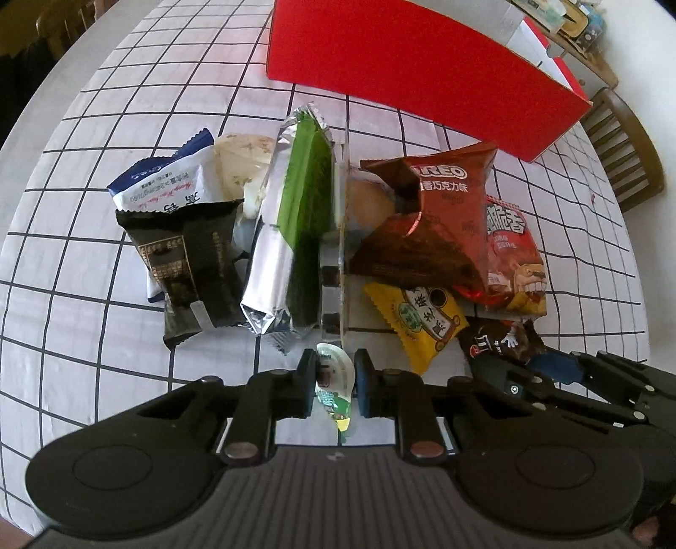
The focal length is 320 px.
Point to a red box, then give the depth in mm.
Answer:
(423, 72), 196 mm

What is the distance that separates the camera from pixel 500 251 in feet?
0.60

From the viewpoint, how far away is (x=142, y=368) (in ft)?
0.47

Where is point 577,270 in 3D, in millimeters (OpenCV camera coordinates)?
(238, -11, 243)

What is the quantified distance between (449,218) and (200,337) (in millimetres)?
140

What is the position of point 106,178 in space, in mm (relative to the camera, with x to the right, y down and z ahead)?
(-159, -72, 169)

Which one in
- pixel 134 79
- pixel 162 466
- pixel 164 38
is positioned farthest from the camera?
pixel 164 38

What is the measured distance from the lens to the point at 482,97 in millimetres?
204

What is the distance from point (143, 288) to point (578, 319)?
34.1 centimetres

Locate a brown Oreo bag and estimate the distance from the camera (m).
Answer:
(427, 220), 0.141 m

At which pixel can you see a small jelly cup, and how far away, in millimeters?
[334, 387], 137 millimeters

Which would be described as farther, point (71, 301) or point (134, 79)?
point (134, 79)

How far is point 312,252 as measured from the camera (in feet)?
0.49

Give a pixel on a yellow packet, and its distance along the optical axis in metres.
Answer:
(418, 321), 0.165 metres

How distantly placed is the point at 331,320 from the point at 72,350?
0.505ft

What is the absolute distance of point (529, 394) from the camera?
124mm

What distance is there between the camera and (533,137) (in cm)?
23.0

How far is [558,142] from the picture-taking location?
1.025 ft

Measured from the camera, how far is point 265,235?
133 millimetres

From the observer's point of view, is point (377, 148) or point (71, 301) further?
point (377, 148)

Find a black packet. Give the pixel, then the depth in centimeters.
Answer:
(186, 262), 11.8 centimeters

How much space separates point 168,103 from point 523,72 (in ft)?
0.91
